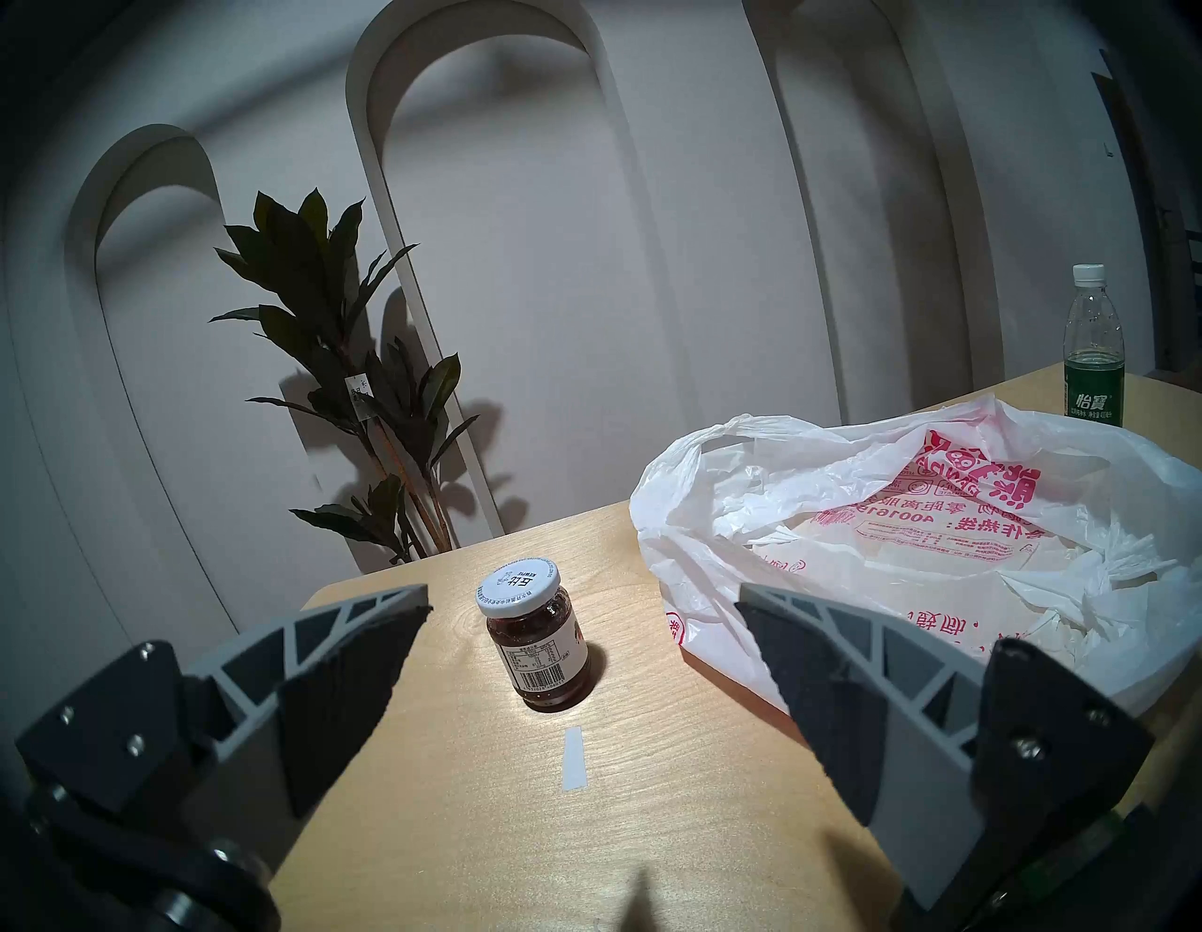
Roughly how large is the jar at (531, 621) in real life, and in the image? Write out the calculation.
Physical size ≈ 10.3 cm
Edge pixels: (508, 563), (565, 706)
Size in the image = √((565 − 508)² + (706 − 563)²) = 154 px
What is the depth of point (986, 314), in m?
1.58
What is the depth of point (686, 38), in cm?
121.6
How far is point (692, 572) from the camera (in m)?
0.29
